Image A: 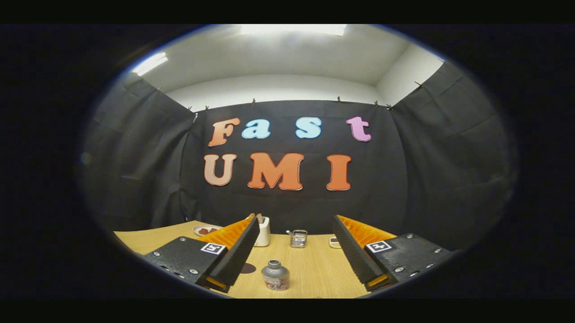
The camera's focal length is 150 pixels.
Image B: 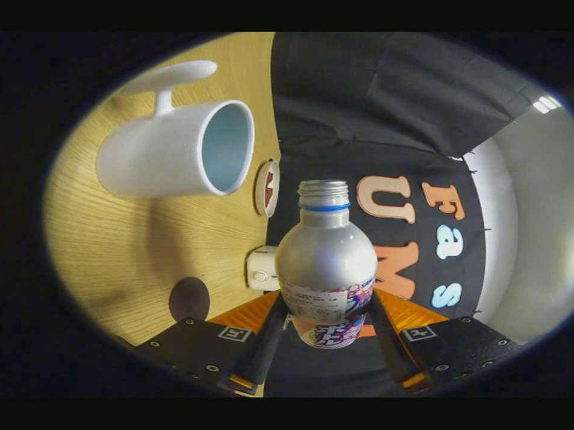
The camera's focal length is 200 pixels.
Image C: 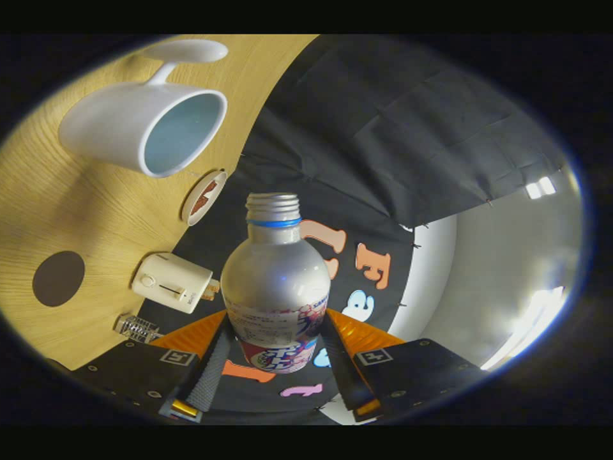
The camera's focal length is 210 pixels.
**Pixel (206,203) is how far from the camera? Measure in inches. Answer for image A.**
39.7 inches.

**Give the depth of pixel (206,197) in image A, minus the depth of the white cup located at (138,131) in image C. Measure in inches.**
37.4 inches.

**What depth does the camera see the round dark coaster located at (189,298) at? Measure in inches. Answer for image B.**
9.1 inches.

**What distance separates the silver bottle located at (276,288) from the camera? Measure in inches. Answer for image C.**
3.8 inches.

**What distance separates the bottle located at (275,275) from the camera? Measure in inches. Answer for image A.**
12.7 inches.

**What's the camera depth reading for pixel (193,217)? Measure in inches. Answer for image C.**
22.6 inches.

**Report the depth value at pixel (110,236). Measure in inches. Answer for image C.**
7.8 inches.

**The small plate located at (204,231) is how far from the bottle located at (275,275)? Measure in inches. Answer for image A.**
28.2 inches.

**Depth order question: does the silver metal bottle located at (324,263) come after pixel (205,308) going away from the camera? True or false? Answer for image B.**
False.

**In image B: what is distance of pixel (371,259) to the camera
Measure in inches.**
4.1 inches.

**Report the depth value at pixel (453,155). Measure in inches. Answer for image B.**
33.2 inches.

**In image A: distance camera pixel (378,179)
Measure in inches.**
37.4 inches.

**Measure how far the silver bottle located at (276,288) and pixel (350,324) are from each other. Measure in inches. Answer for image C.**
2.4 inches.

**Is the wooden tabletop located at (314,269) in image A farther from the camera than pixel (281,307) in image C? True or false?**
True.

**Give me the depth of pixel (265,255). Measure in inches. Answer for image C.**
4.0 inches.

